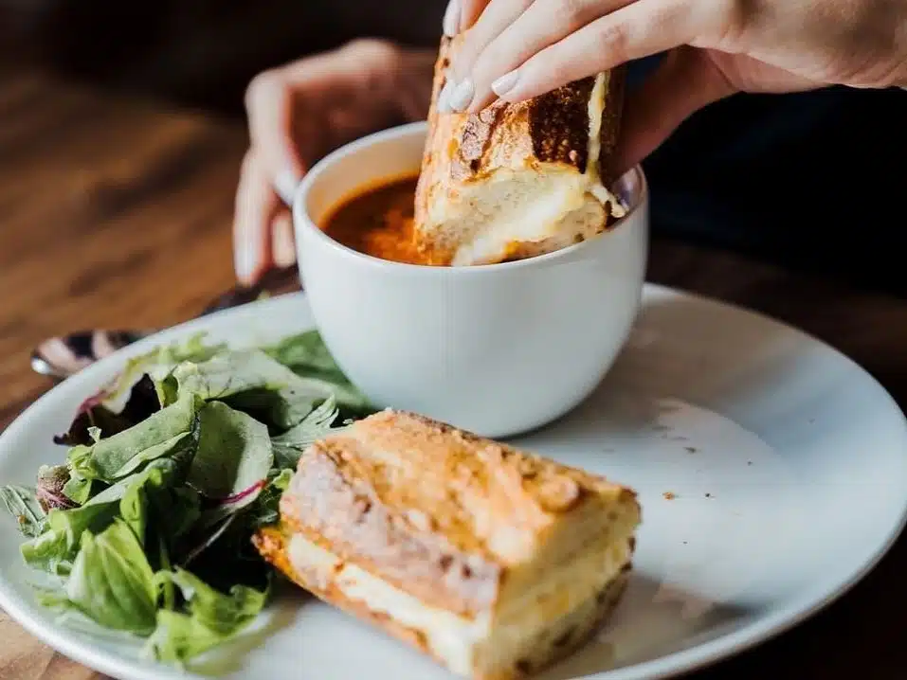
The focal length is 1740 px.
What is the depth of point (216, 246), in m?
0.726
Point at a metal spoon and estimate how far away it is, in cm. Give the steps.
Pixel: (111, 341)
Edge pixels: (31, 367), (295, 275)
Size in pixels = √((295 − 31)² + (367 − 275)²) = 280 px
True size ≈ 9.9 cm
Depth = focal length × true size ÷ size in pixels = 1740 × 9.9 ÷ 280 = 61.5 cm
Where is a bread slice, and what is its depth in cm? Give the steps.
Pixel: (516, 171)
Edge pixels: (414, 230), (619, 115)
Size in pixels = √((619 − 414)² + (230 − 115)²) = 235 px
True size ≈ 7.0 cm
Depth = focal length × true size ÷ size in pixels = 1740 × 7.0 ÷ 235 = 51.8 cm
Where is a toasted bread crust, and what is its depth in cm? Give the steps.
Pixel: (434, 507)
Edge pixels: (283, 495), (636, 510)
Size in pixels = √((636 − 283)² + (510 − 495)²) = 353 px
True size ≈ 9.1 cm
Depth = focal length × true size ÷ size in pixels = 1740 × 9.1 ÷ 353 = 44.9 cm
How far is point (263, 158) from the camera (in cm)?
74.3
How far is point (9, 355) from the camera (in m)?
0.639
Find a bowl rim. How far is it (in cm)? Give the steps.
Pixel: (426, 268)
Edge pixels: (295, 203), (627, 228)
Size in pixels = √((627 − 295)² + (228 − 203)²) = 333 px
True size ≈ 10.5 cm
Depth = focal length × true size ÷ size in pixels = 1740 × 10.5 ÷ 333 = 54.9 cm
